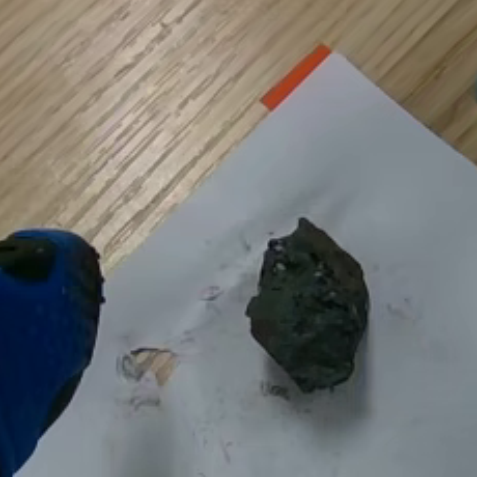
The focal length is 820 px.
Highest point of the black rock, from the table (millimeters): 18
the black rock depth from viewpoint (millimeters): 134
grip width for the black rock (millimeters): 22
